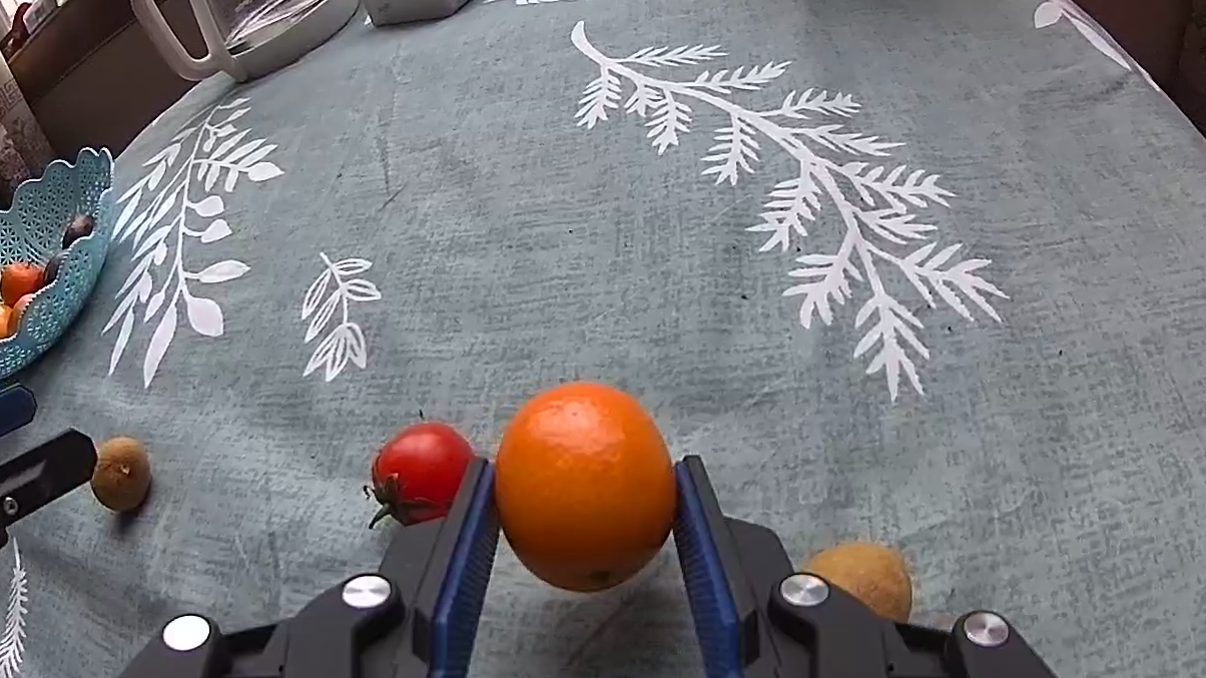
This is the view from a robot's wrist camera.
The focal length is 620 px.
Quick check: width of the orange at (x=582, y=462)? A rough figure will do.
3 centimeters
Which is the closer of the two, the orange at (x=582, y=462) or the red tomato?
the orange
Which has the lower depth value, the yellowish fruit at (x=866, y=571) or the light blue lattice basket?
the yellowish fruit
